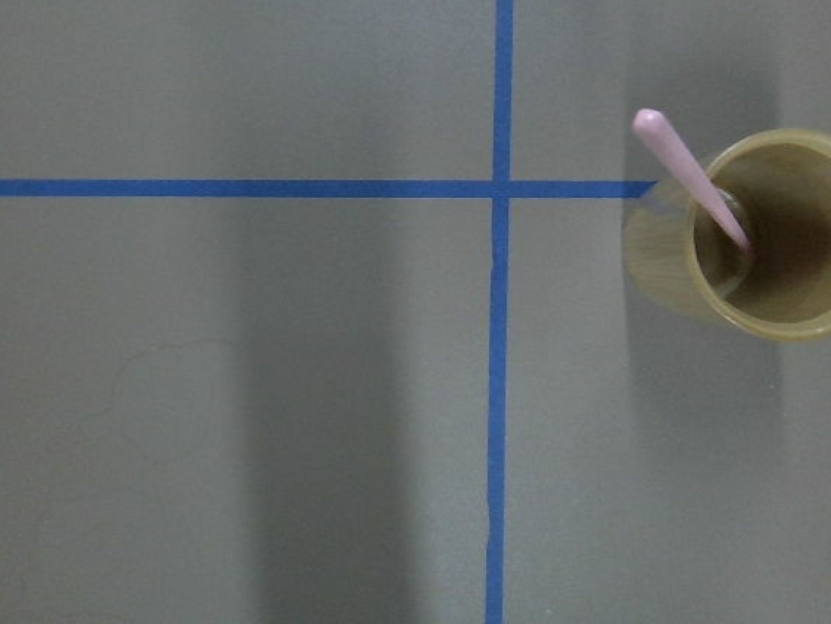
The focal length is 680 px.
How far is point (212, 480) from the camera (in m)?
0.400
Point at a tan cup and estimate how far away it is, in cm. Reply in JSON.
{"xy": [815, 207], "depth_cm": 30.3}
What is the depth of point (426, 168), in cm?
39.2
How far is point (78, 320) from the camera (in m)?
0.403
